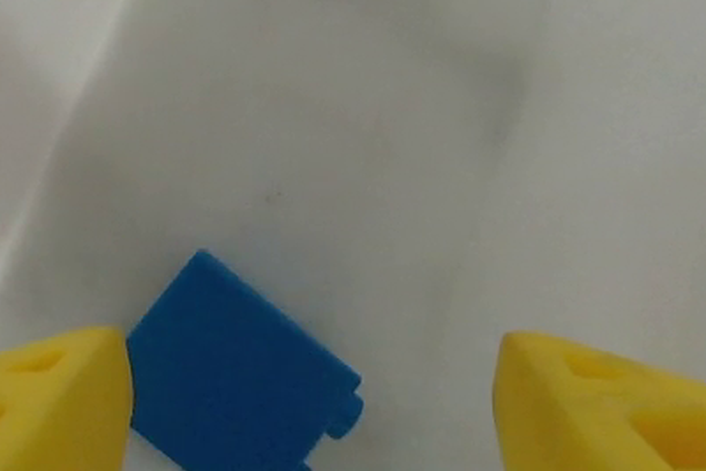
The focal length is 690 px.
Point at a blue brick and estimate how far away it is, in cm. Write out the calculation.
Pixel: (244, 381)
Edge pixels: (141, 317), (309, 452)
Apparent span = sqrt((309 - 141)**2 + (452 - 317)**2) = 216 px
Physical span ~ 3.9 cm
Distance = focal length * physical span / apparent span = 690 * 3.9 / 216 = 12.5 cm
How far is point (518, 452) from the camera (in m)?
0.086
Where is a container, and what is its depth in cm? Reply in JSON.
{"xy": [345, 83], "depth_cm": 16.9}
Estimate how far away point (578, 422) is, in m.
0.068
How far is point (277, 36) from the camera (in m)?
0.168
